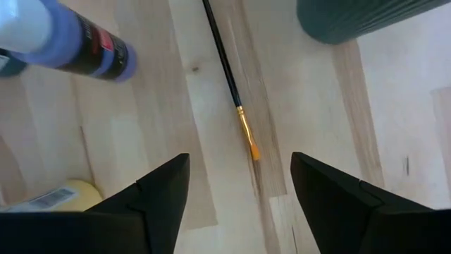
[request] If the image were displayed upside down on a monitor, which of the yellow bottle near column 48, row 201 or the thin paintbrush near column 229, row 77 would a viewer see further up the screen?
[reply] the yellow bottle
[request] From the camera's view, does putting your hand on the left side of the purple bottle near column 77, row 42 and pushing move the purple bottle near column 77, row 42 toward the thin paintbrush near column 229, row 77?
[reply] yes
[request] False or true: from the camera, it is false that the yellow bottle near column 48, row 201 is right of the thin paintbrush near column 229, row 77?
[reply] true
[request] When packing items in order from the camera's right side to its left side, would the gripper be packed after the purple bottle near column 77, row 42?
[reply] no
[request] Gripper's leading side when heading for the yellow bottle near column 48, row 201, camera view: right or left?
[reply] left
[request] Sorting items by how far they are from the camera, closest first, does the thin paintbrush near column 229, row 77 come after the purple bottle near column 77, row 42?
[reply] yes
